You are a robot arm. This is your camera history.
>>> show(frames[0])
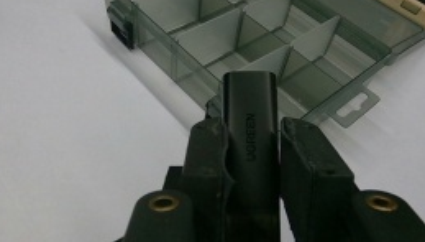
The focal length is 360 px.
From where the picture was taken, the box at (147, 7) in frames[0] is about eleven inches away.
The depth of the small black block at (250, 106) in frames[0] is four inches.
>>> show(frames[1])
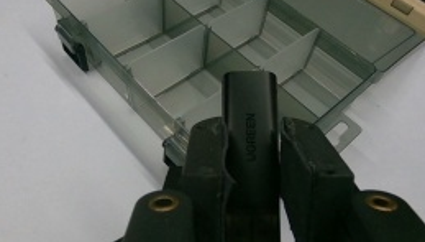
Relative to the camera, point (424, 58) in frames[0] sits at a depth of thirteen inches.
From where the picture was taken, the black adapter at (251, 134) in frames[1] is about four inches away.
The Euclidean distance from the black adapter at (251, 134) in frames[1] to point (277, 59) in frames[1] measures six inches.
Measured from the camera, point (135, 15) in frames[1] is ten inches away.
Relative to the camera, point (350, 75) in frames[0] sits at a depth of twelve inches.
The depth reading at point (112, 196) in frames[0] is eight inches.
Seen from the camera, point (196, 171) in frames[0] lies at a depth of three inches.
